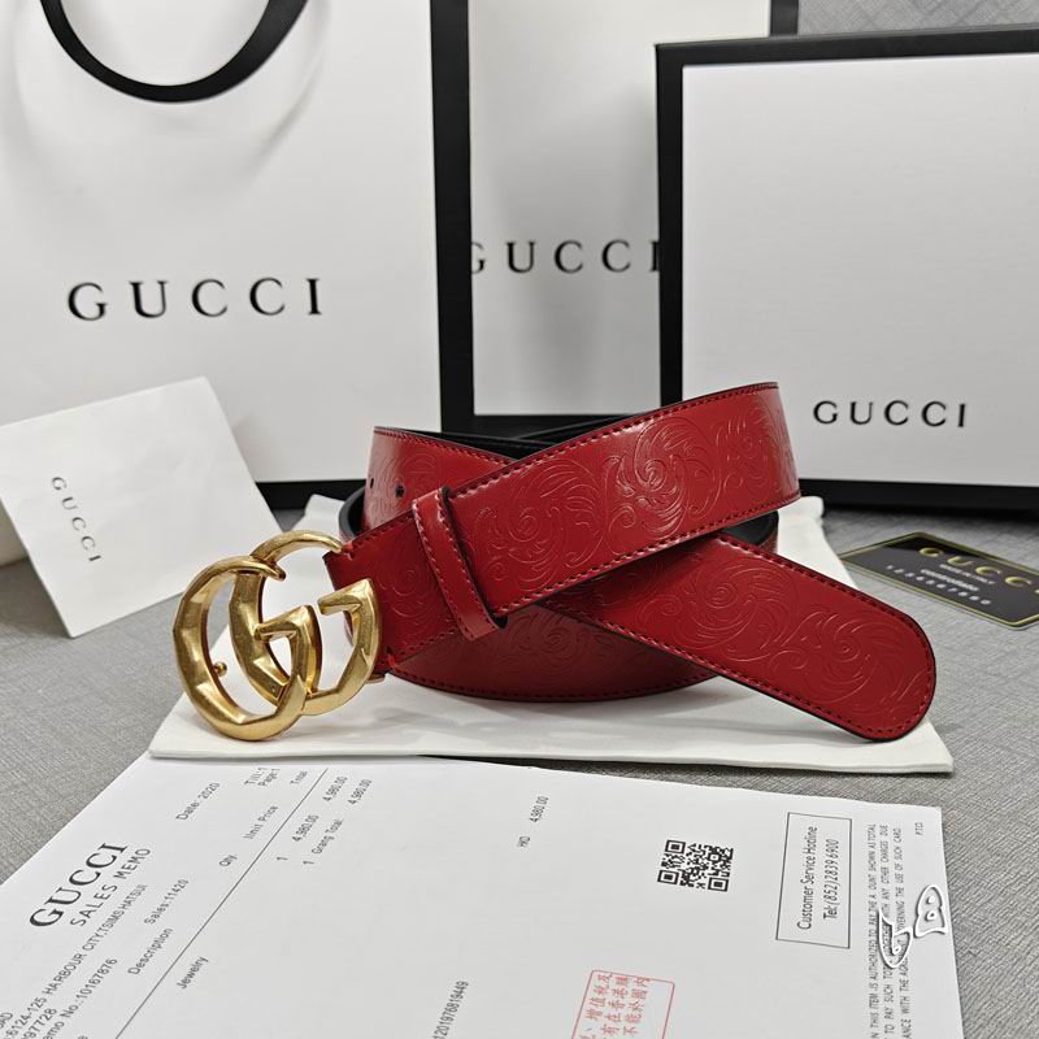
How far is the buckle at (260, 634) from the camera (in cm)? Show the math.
Endpoints: (180, 679), (373, 590)
Real span ≈ 6.3 cm
Apparent span = √((373 − 180)² + (679 − 590)²) = 213 px
Focal length ≈ 1320 px
Depth = focal length × real span ÷ apparent span = 1320 × 6.3 ÷ 213 = 39.0 cm
